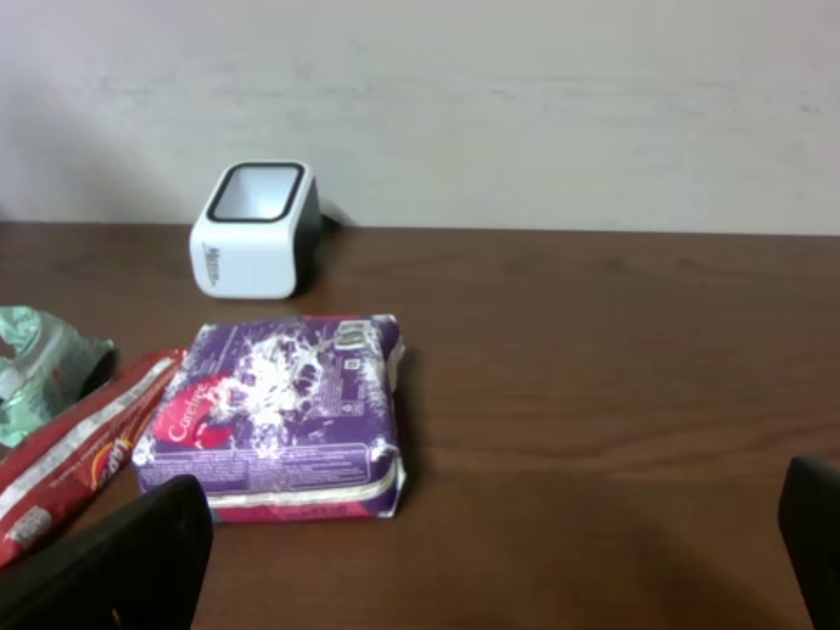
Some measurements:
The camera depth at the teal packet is 32.2 cm.
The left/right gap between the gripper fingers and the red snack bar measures 22.2 cm to the left.
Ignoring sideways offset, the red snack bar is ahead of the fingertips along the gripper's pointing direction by 15.6 cm.
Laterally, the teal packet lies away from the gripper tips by 26.3 cm to the left.
